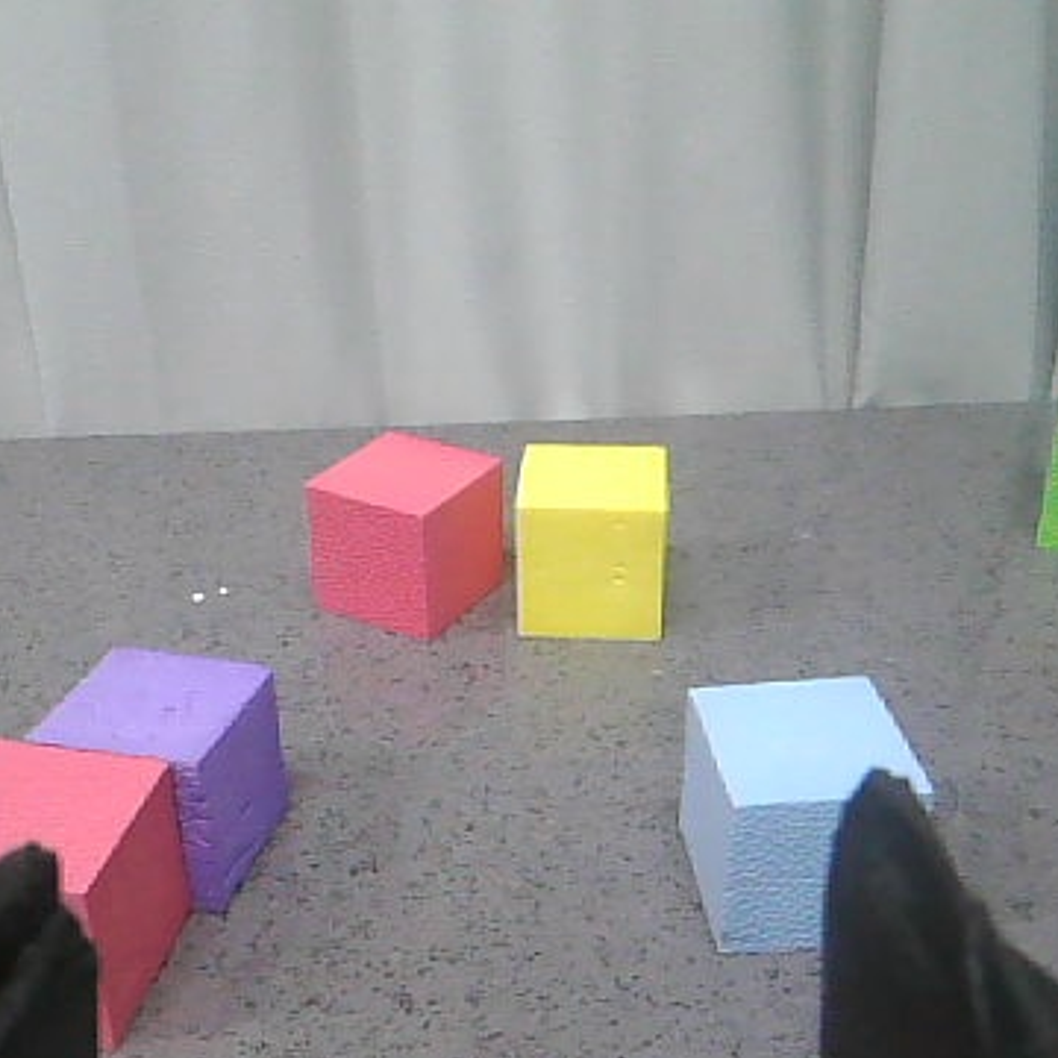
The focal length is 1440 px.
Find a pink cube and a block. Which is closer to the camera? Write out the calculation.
Pink cube: at (407, 512), depth ≈ 57.5 cm
Block: at (777, 753), depth ≈ 43.3 cm
Compare the depths: 43.3 < 57.5
Closer: block
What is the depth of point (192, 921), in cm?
46.4
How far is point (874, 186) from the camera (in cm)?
72.9
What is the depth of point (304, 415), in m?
0.800
